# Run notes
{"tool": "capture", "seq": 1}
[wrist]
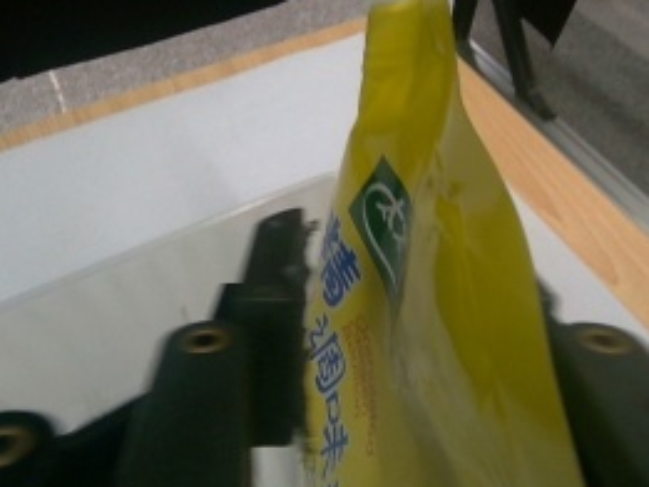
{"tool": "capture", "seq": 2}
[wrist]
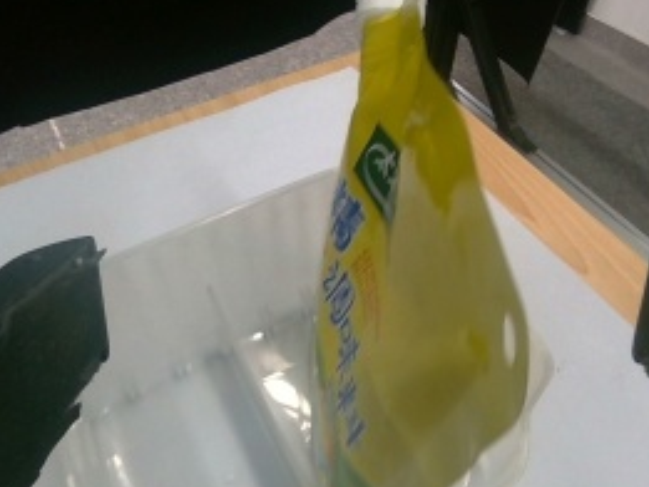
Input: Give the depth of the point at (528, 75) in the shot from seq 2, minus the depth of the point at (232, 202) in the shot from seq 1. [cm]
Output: 93.9 cm
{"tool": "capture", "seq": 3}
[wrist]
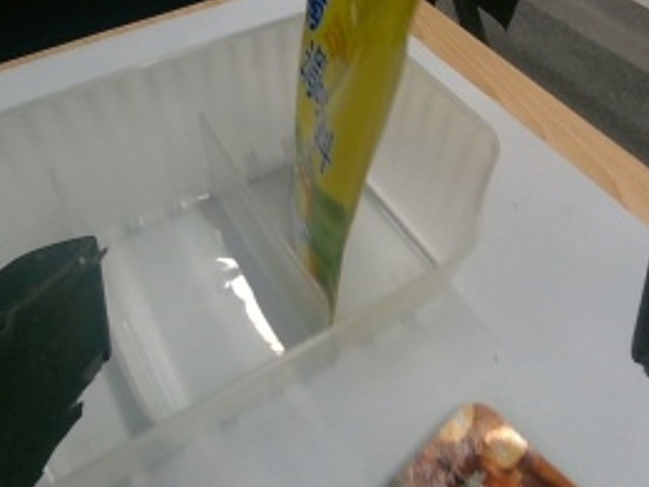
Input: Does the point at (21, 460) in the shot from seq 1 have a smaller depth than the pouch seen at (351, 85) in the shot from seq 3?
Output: yes
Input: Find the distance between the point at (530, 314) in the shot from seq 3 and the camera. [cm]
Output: 27.7 cm
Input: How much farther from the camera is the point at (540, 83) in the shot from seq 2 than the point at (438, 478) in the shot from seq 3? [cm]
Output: 127.9 cm
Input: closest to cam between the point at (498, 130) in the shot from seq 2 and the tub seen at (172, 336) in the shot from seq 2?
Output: the tub seen at (172, 336) in the shot from seq 2
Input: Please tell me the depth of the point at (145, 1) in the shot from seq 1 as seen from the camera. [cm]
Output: 111.3 cm
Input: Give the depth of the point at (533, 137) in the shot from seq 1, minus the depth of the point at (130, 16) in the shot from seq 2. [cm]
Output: -72.5 cm
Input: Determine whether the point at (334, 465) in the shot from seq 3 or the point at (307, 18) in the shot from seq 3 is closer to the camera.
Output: the point at (307, 18) in the shot from seq 3
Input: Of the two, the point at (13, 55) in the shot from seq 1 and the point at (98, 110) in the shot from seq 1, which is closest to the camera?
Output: the point at (98, 110) in the shot from seq 1
